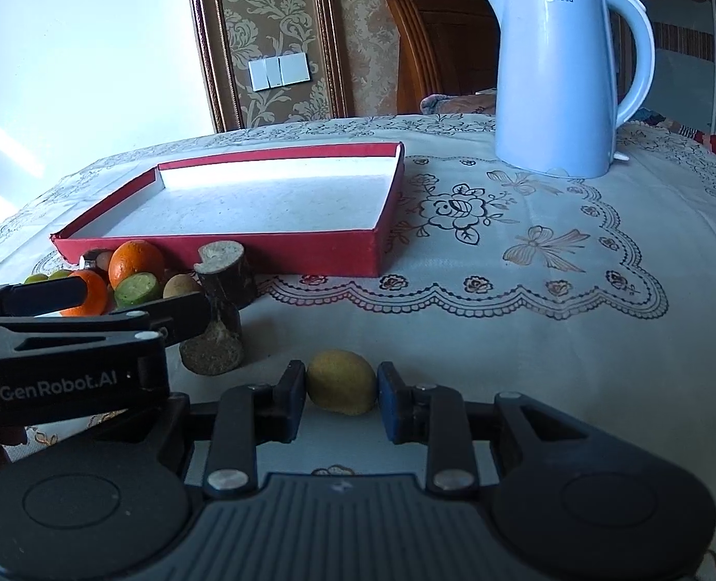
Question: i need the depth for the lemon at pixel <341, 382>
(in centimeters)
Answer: Roughly 13.4 cm from the viewpoint.

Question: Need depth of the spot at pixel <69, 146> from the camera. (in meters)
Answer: Somewhere near 0.784 m.

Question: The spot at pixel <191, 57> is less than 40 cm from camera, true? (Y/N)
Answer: N.

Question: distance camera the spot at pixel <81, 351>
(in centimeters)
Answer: The camera is 7.4 cm from the spot at pixel <81, 351>.

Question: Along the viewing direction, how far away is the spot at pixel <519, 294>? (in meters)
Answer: Looks like 0.214 m.

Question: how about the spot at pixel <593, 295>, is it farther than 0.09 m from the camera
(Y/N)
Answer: Y.

